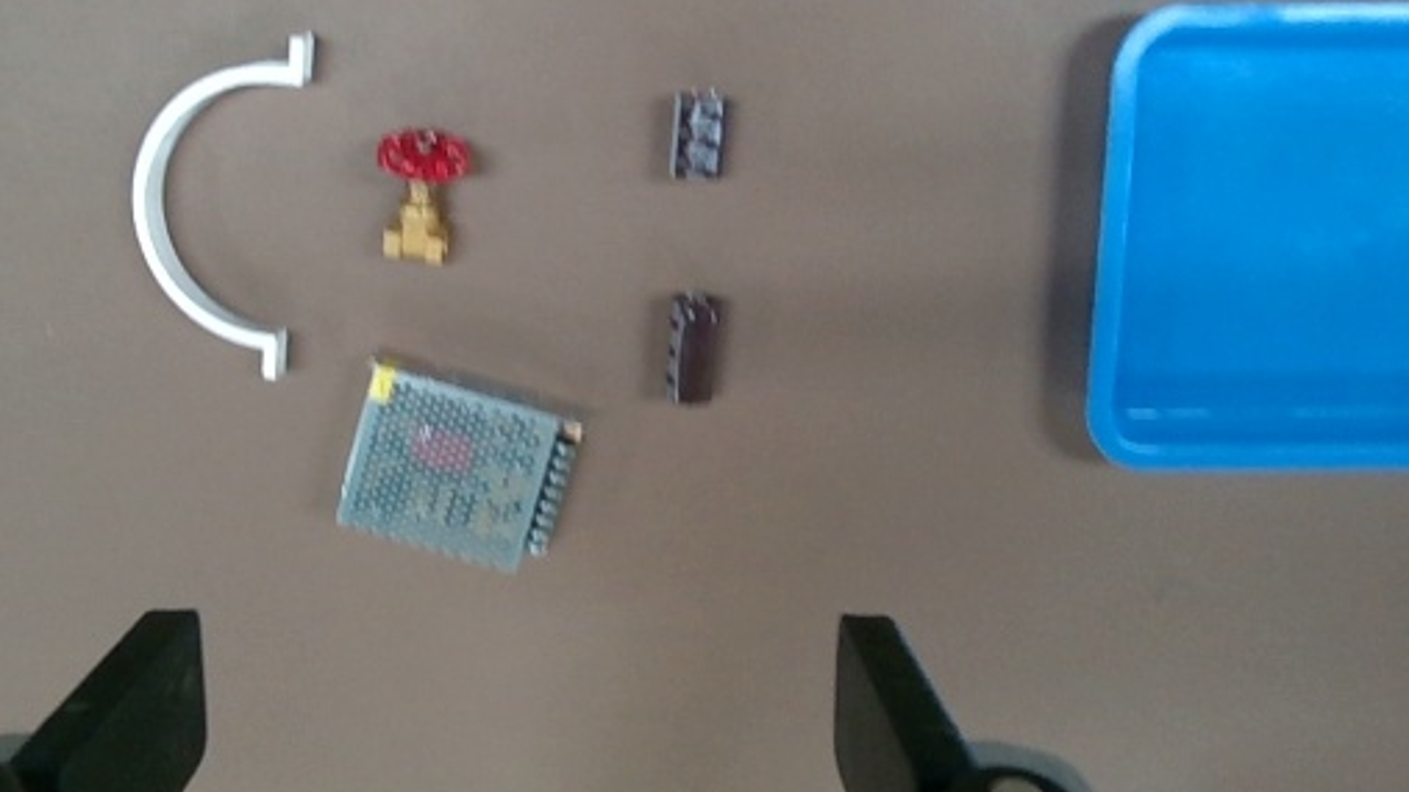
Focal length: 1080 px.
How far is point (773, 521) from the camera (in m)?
0.666
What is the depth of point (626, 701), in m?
0.688
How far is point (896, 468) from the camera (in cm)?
65.9
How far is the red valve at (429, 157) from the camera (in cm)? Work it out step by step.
Real span: about 4.9 cm
Opposite edges: (379, 157), (468, 157)
Span in pixels = 468 - 379 = 89 px
Depth = focal length * real span / span in pixels = 1080 * 4.9 / 89 = 59.5 cm
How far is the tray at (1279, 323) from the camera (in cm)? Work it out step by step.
Real span: about 26.3 cm
Opposite edges: (1276, 6), (1276, 468)
Span in pixels = 468 - 6 = 462 px
Depth = focal length * real span / span in pixels = 1080 * 26.3 / 462 = 61.5 cm
